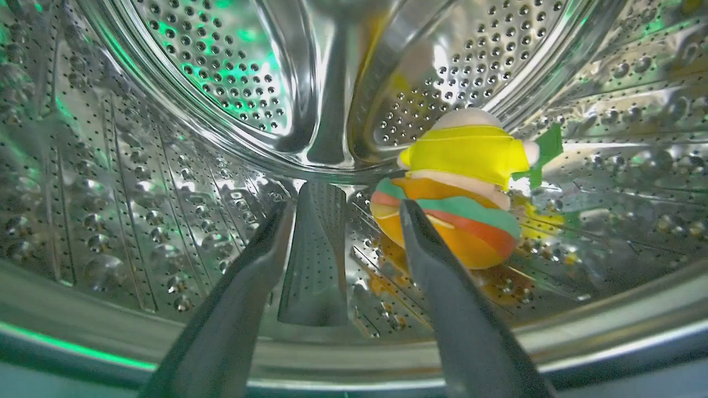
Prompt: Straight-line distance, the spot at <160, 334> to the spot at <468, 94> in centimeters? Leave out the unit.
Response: 37.5

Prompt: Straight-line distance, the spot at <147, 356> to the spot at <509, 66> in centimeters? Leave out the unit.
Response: 41.7

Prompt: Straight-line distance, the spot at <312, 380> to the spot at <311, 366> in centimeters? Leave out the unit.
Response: 0.6

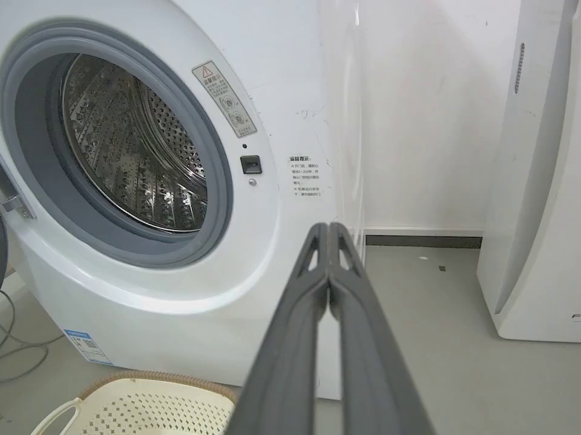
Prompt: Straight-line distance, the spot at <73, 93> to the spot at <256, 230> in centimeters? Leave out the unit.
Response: 37.8

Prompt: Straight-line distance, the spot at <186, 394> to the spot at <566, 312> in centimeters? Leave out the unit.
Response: 70.1

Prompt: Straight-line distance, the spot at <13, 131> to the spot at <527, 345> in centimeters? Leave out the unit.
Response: 97.3

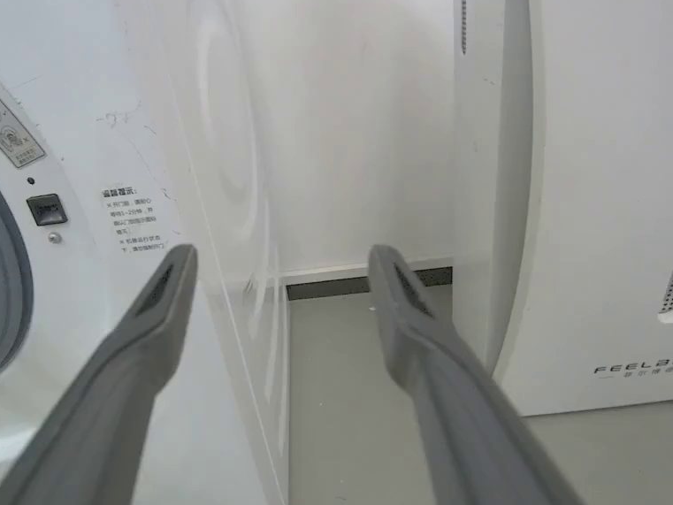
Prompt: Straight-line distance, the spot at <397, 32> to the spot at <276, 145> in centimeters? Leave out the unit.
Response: 26.9

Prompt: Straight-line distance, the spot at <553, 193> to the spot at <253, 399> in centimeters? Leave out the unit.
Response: 35.7

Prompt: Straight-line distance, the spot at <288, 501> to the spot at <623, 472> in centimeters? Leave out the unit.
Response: 42.1

